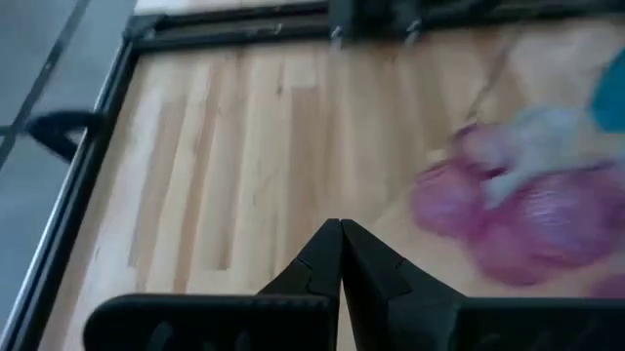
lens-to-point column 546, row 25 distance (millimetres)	431
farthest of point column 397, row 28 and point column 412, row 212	point column 397, row 28
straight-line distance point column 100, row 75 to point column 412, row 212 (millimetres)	2061
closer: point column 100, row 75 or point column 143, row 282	point column 143, row 282
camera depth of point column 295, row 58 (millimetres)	450
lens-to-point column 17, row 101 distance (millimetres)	1722
